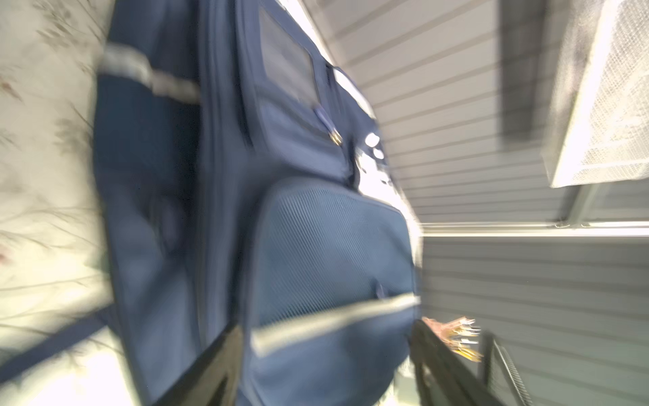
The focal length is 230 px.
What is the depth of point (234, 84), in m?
0.179
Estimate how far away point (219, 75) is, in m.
0.176
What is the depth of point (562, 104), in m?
0.373
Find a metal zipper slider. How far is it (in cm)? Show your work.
Position in the image: (321, 112)
Endpoints: (317, 106), (340, 145)
Apparent span = √((340 - 317)² + (145 - 106)²) = 45 px
Real span ≈ 5.4 cm
Distance from the camera = focal length × real span / apparent span = 230 × 5.4 / 45 = 27.6 cm
